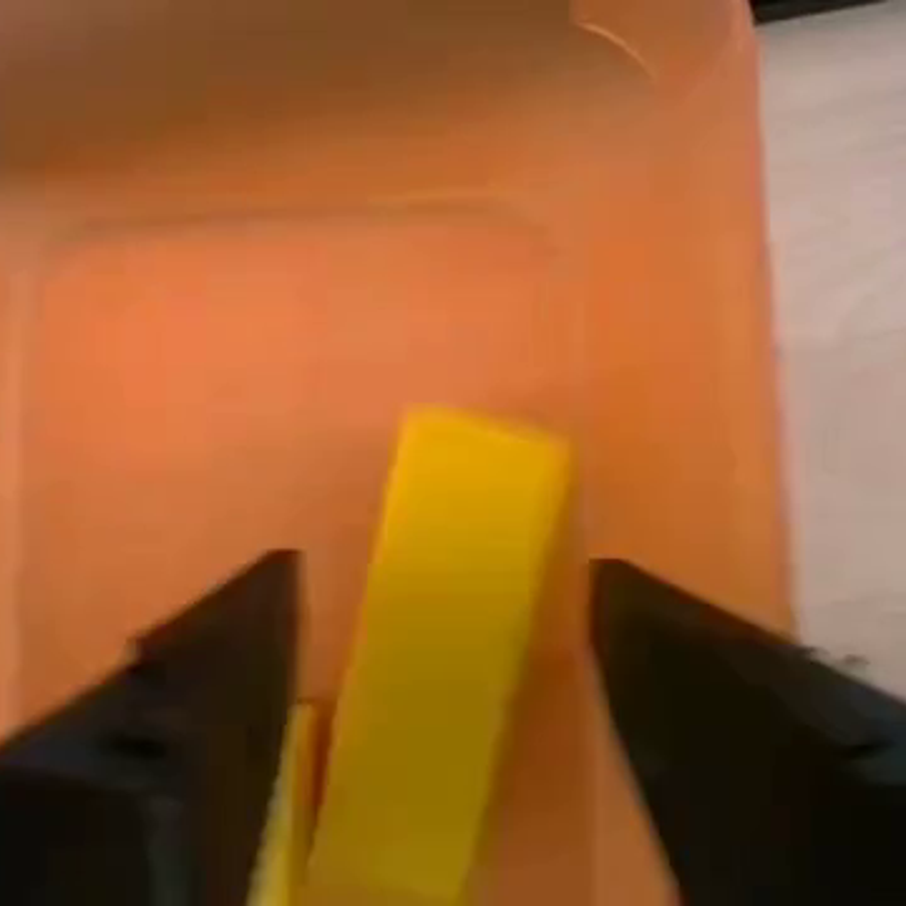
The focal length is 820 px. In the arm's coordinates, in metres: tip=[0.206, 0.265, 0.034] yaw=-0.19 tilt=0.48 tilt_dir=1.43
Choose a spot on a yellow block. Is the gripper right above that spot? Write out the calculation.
Yellow block: pixel (441, 640)
Spot straight below the gripper: (445, 600)
Offset right in the image ≈ -0.001 m
Offset up in the image ≈ -0.005 m
Image right, in the arm's axes = (cos(yaw), sin(yaw)) = (cos(-0.19), sin(-0.19)) = (0.982, -0.189)
Image up, in the arm's axes = (-sin(yaw), cos(yaw)) = (0.189, 0.982)
Move = offset right · image right + offset up · image up = -0.001 · (0.982, -0.189) + (-0.005) · (0.189, 0.982) = (-0.002, -0.005) m
New position = tip + move = (0.206, 0.265) + (-0.002, -0.005) = (0.204, 0.260) m
Length of the move = √((-0.002)² + (-0.005)²) = 0.005 m
Lined up (within 0.02 m)? 0.005 < 0.02, so yes
